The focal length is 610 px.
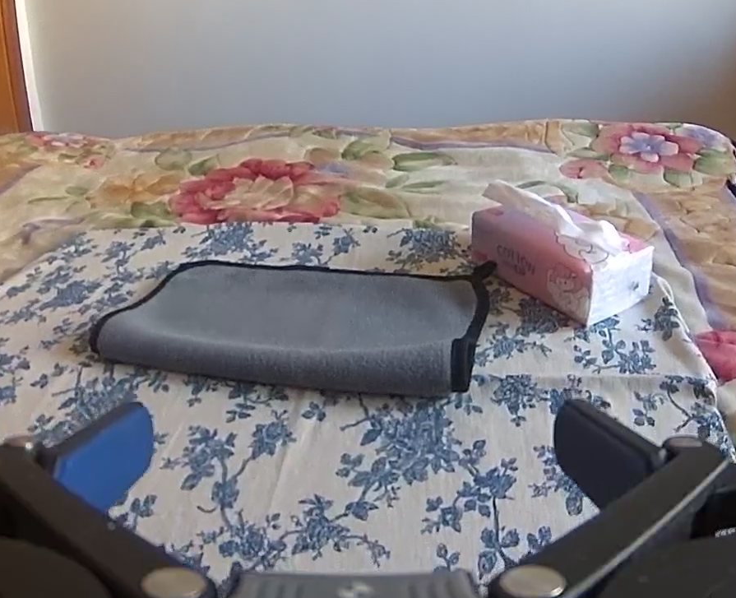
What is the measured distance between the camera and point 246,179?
931 mm

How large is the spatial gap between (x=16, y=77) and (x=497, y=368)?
2.083 metres

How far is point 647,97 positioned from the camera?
64.62 inches

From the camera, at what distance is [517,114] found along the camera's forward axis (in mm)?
1740

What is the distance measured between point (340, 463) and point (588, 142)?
80.6 centimetres

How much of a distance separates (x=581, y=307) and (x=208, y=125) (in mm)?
1684

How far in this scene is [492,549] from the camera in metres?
0.304

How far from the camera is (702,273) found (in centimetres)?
60.1

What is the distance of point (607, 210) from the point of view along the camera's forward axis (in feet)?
2.476

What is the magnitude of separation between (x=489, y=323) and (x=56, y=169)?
84.2cm

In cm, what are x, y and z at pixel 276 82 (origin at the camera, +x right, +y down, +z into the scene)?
(-28.5, -67.3, 180.6)

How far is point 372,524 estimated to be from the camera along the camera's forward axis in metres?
0.323

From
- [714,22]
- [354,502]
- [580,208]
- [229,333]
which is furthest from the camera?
[714,22]

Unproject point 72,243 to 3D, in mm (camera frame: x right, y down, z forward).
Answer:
(-368, -66, 695)

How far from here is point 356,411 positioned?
414mm

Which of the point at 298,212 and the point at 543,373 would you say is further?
the point at 298,212

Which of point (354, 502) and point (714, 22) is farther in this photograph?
point (714, 22)

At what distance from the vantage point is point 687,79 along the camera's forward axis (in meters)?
1.587

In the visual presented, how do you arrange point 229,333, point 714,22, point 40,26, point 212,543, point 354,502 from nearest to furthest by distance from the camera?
point 212,543, point 354,502, point 229,333, point 714,22, point 40,26

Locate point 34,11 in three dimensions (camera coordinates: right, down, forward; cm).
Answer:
(-120.1, -101.4, 177.0)

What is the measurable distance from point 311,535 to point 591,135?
0.900 meters

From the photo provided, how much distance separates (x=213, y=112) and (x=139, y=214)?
1.184 metres

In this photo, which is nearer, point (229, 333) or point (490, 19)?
point (229, 333)
